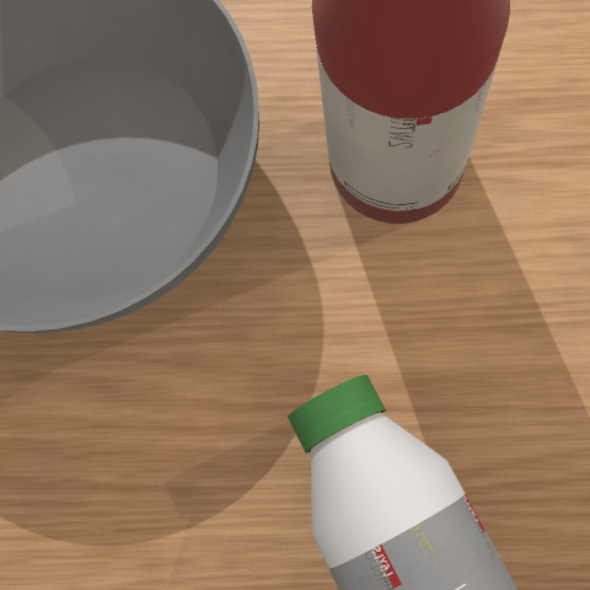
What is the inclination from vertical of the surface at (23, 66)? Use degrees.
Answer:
33
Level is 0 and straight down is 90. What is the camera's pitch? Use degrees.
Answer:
76
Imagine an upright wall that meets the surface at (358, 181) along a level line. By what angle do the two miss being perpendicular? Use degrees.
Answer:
90
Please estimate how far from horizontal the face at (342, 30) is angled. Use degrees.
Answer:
67
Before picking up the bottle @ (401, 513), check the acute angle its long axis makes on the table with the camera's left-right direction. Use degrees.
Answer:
63
